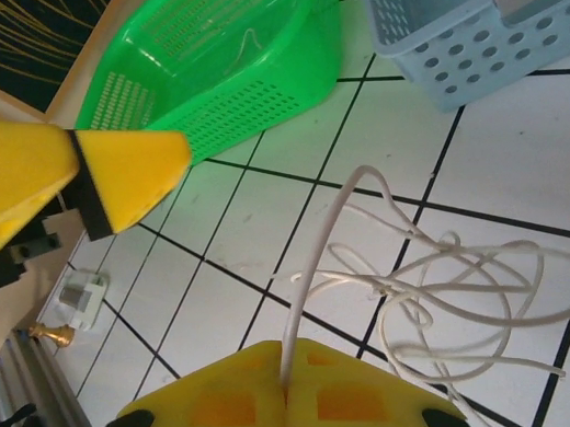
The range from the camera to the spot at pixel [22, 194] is 11.0 cm.
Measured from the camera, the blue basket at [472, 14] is 21.8 cm away.
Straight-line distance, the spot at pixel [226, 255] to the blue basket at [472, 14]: 27.4 cm.
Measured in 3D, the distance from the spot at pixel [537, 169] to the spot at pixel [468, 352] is 11.1 cm.
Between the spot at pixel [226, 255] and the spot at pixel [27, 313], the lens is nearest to the spot at pixel [226, 255].
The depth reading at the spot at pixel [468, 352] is 23.5 cm.
